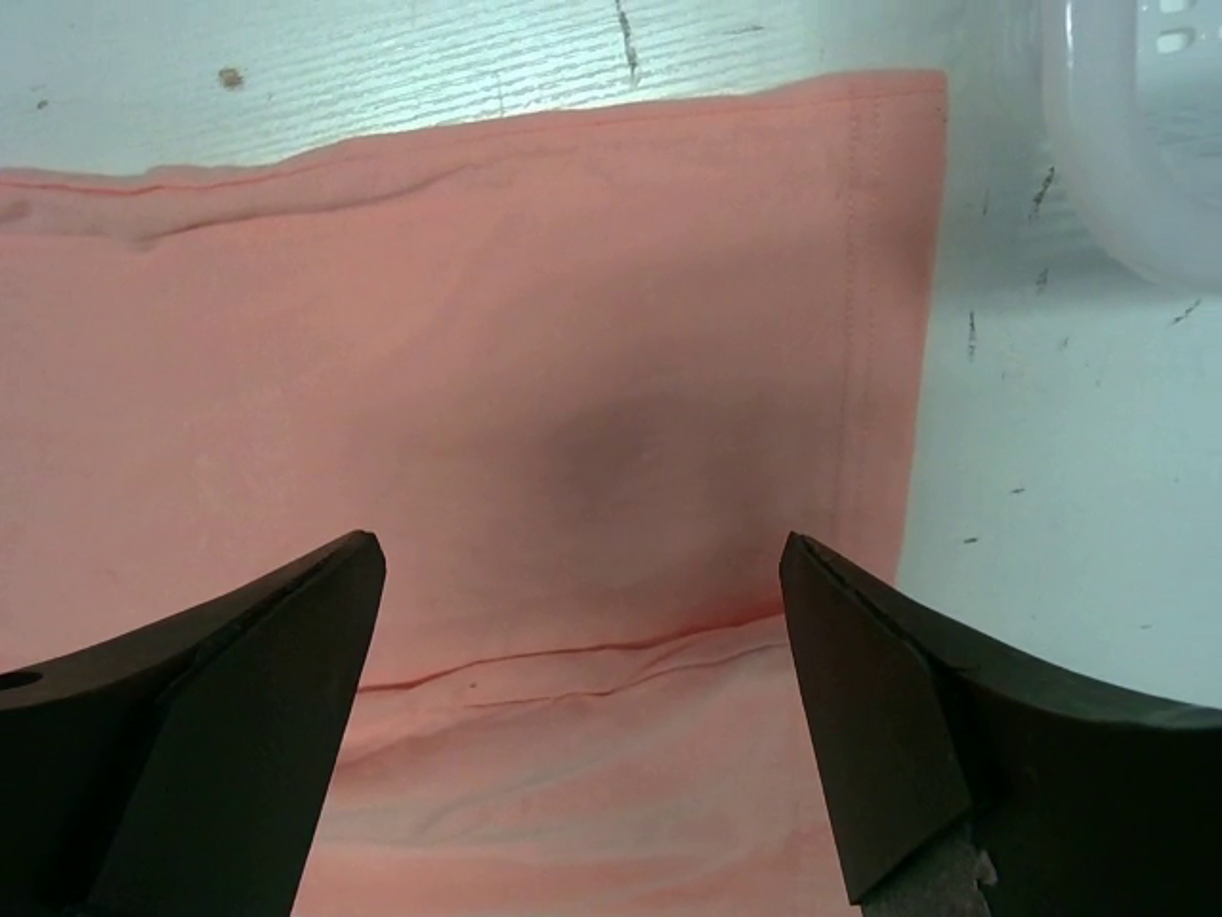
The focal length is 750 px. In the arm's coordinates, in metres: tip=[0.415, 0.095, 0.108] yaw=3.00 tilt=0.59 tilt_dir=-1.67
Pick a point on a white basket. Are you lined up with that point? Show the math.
White basket: pixel (1131, 67)
Going straight down, the gripper lands at: (602, 437)
Gap right in the image ≈ 0.086 m
Gap up in the image ≈ 0.086 m
Image right, in the arm's axes = (cos(yaw), sin(yaw)) = (cos(3.00), sin(3.00)) = (-0.990, 0.141)
Image up, in the arm's axes = (-sin(yaw), cos(yaw)) = (-0.141, -0.990)
Move = gap right × image right + gap up × image up = 0.086 × (-0.990, 0.141) + 0.086 × (-0.141, -0.990) = (-0.097, -0.073) m
Goal = tip + move = (0.415, 0.095) + (-0.097, -0.073) = (0.318, 0.022) m
Length of the move = √((-0.097)² + (-0.073)²) = 0.121 m
Lined up (within 0.02 m)? 0.121 ≥ 0.02, so no
